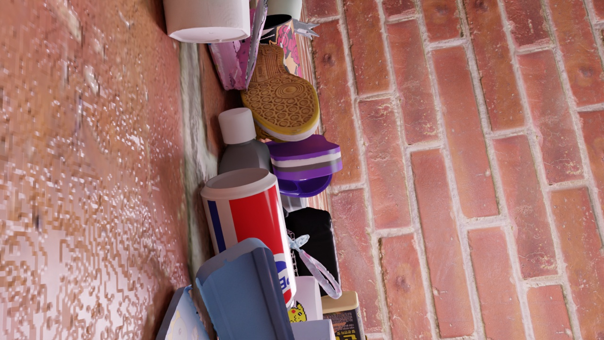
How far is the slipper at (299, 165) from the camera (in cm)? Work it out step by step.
Edges: (272, 165), (342, 165)
Physical size across the line of sight ≈ 10.1 cm
Size in the image = 342 − 272 = 70 px
Focal length ≈ 430 px
Distance from the camera = focal length × physical size ÷ size in the image = 430 × 10.1 ÷ 70 = 62.0 cm
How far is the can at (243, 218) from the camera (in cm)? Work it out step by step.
Edges: (260, 168), (287, 308)
Physical size across the line of sight ≈ 13.5 cm
Size in the image = √((287 − 260)² + (308 − 168)²) = 143 px
Distance from the camera = focal length × physical size ÷ size in the image = 430 × 13.5 ÷ 143 = 40.6 cm
